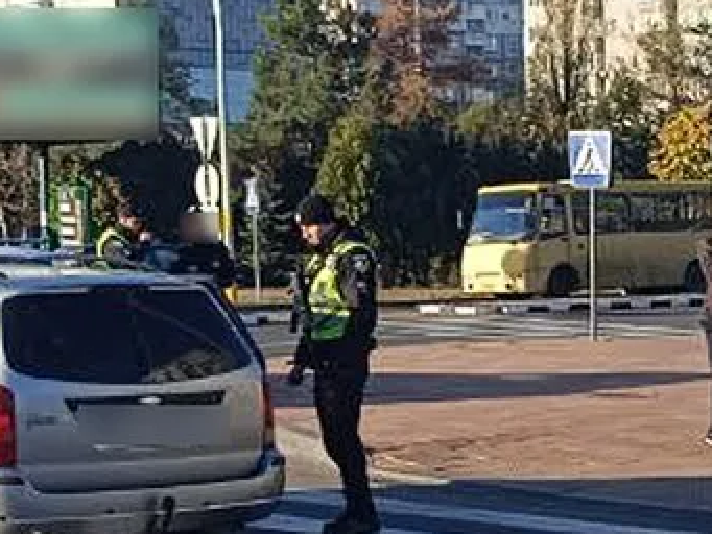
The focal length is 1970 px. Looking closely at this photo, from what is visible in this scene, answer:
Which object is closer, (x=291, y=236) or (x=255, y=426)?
(x=255, y=426)

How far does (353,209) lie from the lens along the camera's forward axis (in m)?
54.0

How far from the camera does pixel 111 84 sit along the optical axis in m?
22.8

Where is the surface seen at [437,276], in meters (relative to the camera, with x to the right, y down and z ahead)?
(2.32, 0.28, 56.58)

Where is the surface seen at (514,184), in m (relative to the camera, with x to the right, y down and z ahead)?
(4.19, -2.17, 52.69)

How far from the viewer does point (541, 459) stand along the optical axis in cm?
1496

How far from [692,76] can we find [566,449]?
2334 inches

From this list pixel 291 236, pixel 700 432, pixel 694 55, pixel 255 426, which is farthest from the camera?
pixel 694 55

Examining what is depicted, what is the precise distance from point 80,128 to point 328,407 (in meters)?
11.4

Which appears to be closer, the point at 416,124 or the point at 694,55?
the point at 416,124

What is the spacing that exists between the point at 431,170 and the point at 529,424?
39184 mm

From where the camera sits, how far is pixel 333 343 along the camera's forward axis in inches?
452

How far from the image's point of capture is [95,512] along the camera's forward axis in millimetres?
9593

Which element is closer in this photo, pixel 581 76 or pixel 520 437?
pixel 520 437

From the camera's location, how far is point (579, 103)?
64.0m

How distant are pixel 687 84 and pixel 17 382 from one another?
6628 cm

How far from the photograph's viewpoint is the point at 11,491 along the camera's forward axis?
30.8 ft

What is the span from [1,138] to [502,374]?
6304mm

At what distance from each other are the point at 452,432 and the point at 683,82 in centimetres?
5822

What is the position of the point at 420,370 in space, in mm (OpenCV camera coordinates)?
(767, 1231, 23454)

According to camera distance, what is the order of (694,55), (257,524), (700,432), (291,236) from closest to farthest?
(257,524)
(700,432)
(291,236)
(694,55)

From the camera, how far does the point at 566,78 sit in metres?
63.1

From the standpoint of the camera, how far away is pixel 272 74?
65.2m
